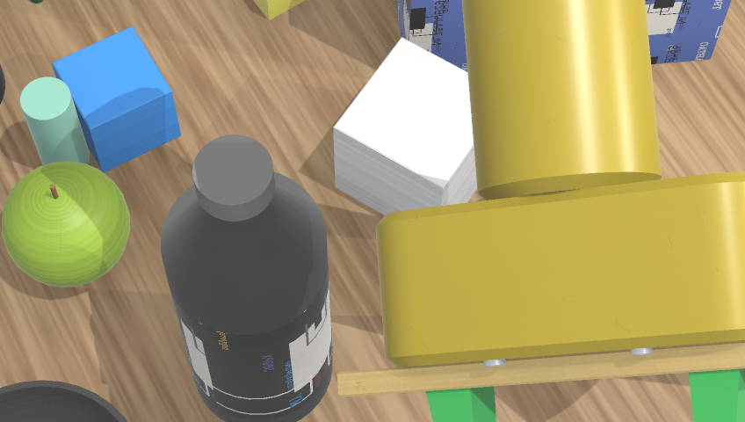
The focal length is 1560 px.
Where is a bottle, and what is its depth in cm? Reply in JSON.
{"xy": [250, 285], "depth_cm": 60.7}
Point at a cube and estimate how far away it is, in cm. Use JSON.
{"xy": [119, 98], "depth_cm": 76.5}
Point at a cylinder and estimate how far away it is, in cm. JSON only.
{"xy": [54, 121], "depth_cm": 74.7}
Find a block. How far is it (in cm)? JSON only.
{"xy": [408, 135], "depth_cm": 73.7}
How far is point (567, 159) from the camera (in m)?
0.34
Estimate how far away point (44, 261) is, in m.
0.73
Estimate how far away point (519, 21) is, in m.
0.35
